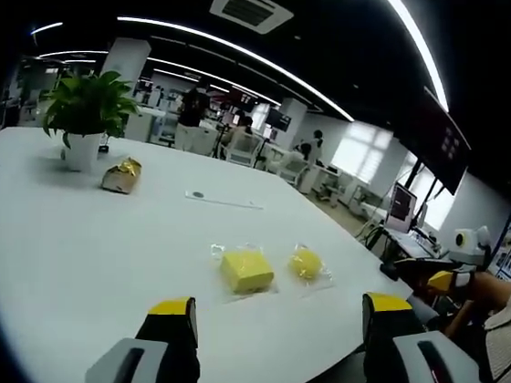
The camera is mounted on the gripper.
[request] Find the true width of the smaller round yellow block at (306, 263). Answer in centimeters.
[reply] 8.0 centimeters.
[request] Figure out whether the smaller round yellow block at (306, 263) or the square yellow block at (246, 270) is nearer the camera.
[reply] The square yellow block.
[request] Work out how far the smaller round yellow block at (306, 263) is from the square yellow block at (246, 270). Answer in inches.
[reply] 6.6 inches.
